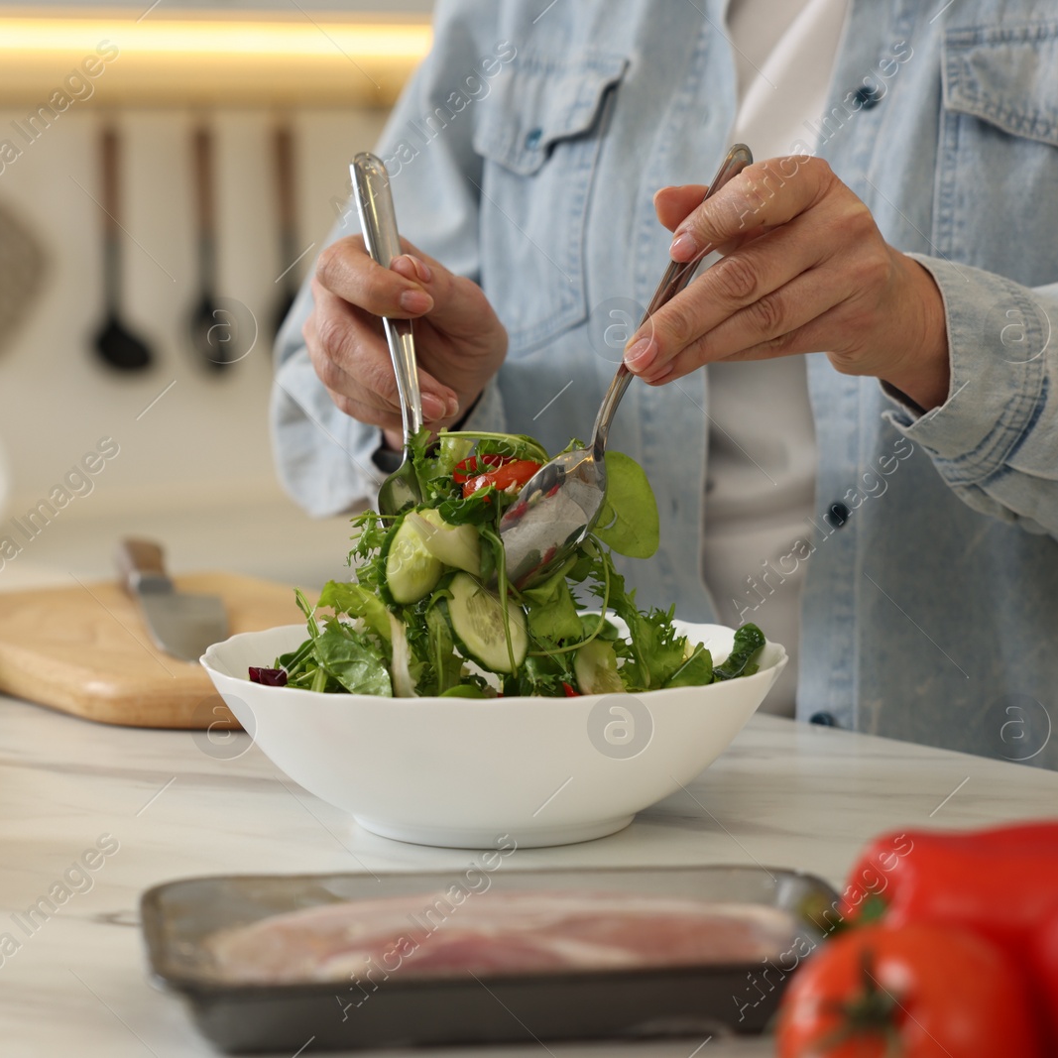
how far away is the red bell pepper at (980, 878) from the camera in this shot
Answer in cm. Answer in JSON. -> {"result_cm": 65.6}
What is the true length of the raw meat fillet at (496, 936), not its size in pixels (cm)? Answer in JSON. -> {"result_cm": 20.2}
How long is it, the metal serving spoon at (585, 467) (cm)? Answer in JSON. -> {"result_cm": 21.3}
Is the raw meat fillet at (496, 936) nearer the camera than the metal serving spoon at (585, 467), or is it the reverse? Answer in JSON. -> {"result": "raw meat fillet"}
